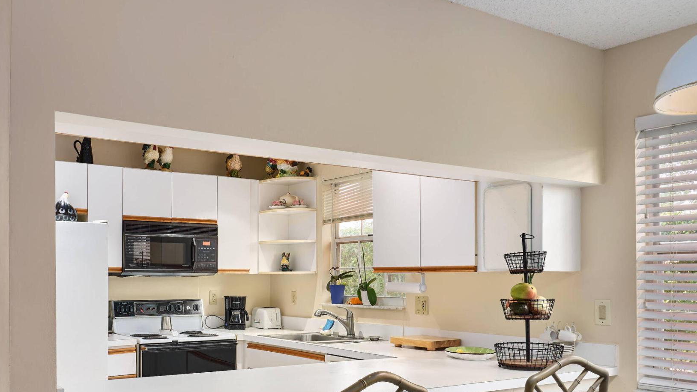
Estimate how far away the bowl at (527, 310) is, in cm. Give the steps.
Edge pixels: (502, 308), (552, 308)
True size ≈ 24.8 cm
Apparent size = 552 − 502 = 50 px
Focal length ≈ 640 px
Depth = focal length × true size / apparent size = 640 × 24.8 / 50 = 317.4 cm
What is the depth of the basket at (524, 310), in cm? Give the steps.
Edge pixels: (500, 302), (554, 302)
True size ≈ 26.7 cm
Apparent size = 554 − 500 = 54 px
Depth = focal length × true size / apparent size = 640 × 26.7 / 54 = 316.4 cm
